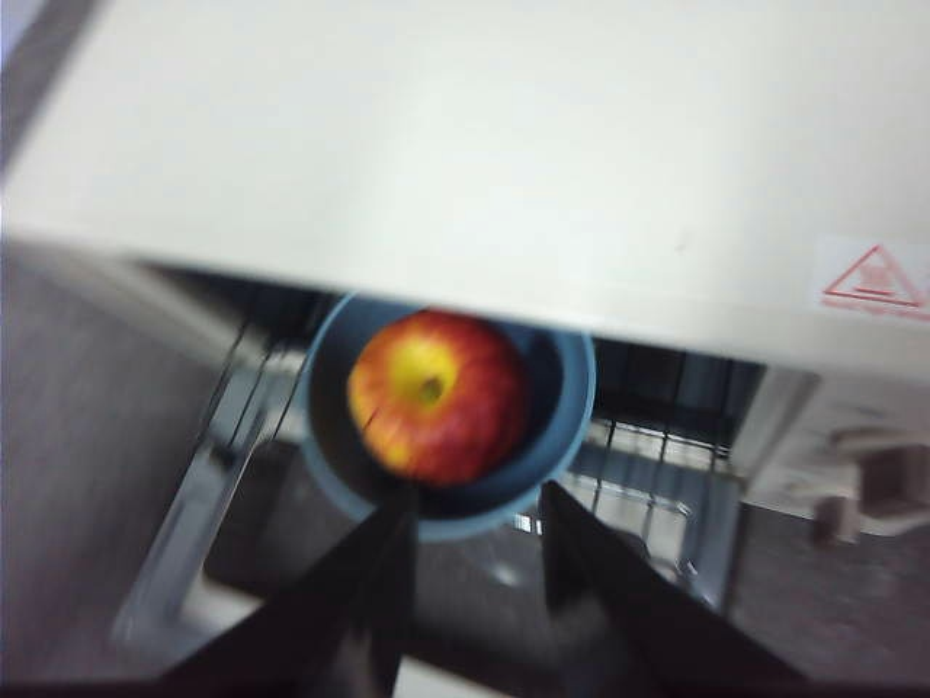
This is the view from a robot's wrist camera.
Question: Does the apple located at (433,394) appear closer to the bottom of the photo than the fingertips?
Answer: No.

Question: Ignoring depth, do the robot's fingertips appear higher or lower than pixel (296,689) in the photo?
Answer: In the photo, the robot's fingertips appear higher than pixel (296,689).

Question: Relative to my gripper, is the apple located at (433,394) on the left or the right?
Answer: I'd say left.

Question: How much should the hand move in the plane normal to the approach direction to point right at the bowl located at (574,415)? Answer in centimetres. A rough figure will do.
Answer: Move the gripper 4 cm right and 4 cm down.

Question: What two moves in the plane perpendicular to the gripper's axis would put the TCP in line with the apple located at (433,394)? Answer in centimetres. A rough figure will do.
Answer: Shift 2 cm left and 3 cm down.

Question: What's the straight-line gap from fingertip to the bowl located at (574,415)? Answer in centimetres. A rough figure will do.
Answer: I estimate 13 cm.

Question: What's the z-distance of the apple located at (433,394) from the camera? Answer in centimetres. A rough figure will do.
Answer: It's roughly 25 cm from the lens.

